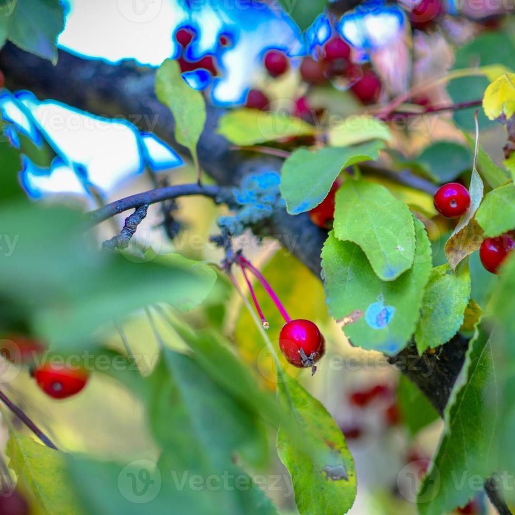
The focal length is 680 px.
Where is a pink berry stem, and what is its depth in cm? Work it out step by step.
Position in the image: (266, 287)
Opposite edges: (241, 256), (290, 320)
Size in the image = √((290 - 241)² + (320 - 256)²) = 81 px
Actual size ≈ 2.2 cm
Depth = focal length × actual size / size in the image = 680 × 2.2 / 81 = 18.5 cm
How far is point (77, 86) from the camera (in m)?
0.248
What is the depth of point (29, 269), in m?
0.097
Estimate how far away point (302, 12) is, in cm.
21.9
